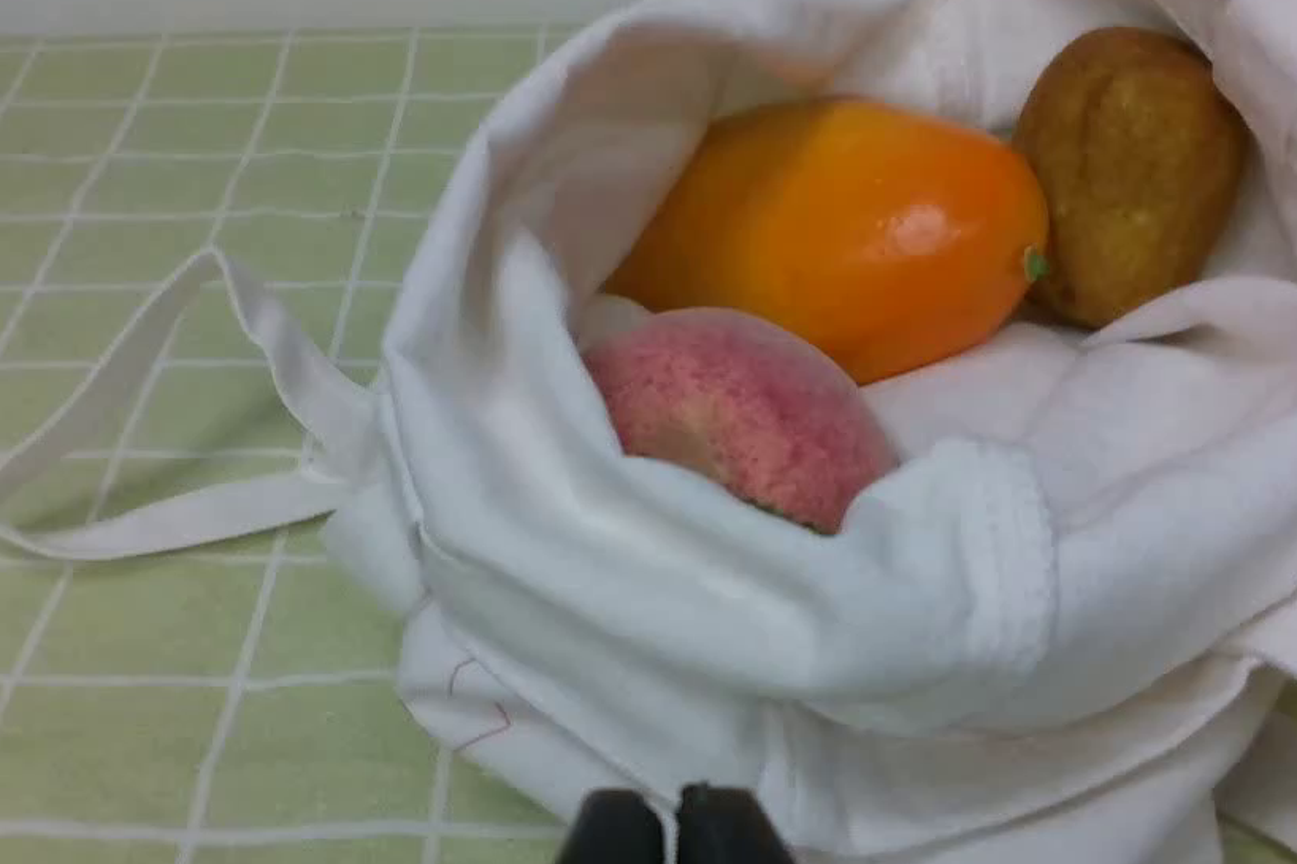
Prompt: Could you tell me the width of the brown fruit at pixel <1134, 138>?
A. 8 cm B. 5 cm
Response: B

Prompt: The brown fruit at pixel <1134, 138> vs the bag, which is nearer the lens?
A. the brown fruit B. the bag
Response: B

